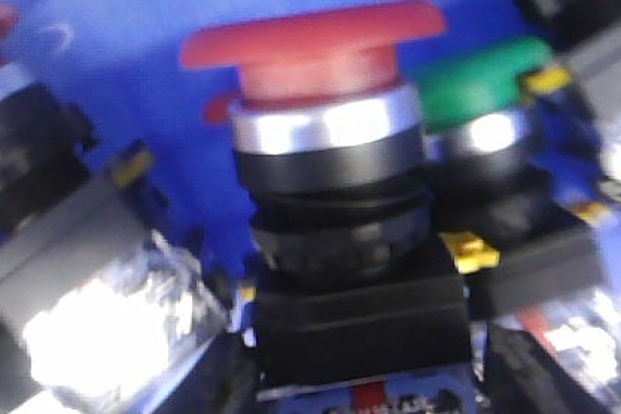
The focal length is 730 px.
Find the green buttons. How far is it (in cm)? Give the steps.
Position in the image: (477, 78)
Edge pixels: (475, 54), (495, 111)
Size in pixels = √((495 - 475)² + (111 - 54)²) = 60 px
Real size ≈ 1.2 cm
Depth = focal length · real size / size in pixels = 730 · 1.2 / 60 = 14.6 cm
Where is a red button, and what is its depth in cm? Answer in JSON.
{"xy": [320, 57], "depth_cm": 10.0}
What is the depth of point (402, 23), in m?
0.10
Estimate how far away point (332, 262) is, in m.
0.11
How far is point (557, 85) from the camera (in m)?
0.14
